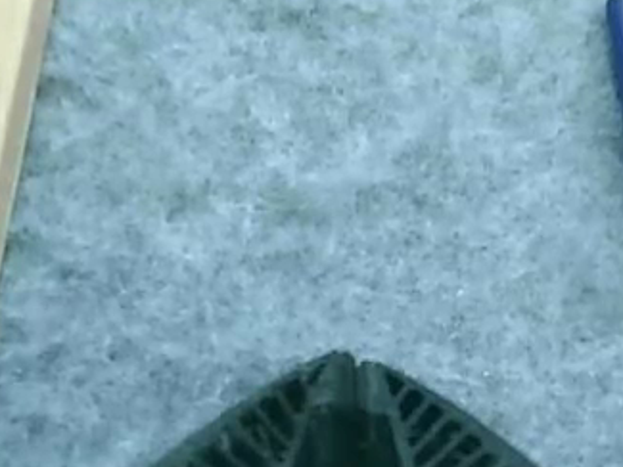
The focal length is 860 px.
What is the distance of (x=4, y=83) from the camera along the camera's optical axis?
0.155 m

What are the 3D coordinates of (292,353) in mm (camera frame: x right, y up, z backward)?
(-3, -20, -149)

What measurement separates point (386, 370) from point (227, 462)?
2.8 cm

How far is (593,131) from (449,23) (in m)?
0.034

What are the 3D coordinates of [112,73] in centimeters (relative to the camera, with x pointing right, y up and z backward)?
(-3.6, 2.9, -16.4)

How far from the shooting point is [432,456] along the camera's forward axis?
0.105 m

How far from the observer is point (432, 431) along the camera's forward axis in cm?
10.6

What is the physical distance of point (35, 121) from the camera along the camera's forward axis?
0.534 feet

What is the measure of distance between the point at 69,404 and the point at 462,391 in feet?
0.214

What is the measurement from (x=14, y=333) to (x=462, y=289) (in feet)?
0.250

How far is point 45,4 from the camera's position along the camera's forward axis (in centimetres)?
16.3

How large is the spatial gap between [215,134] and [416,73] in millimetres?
39

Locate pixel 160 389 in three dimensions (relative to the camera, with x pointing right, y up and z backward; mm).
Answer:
(-25, -26, -148)

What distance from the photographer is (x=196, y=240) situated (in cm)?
15.5

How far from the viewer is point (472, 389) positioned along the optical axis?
0.481 feet

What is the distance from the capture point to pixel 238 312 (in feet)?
0.496

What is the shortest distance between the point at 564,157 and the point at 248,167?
58 millimetres

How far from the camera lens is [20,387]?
150 millimetres
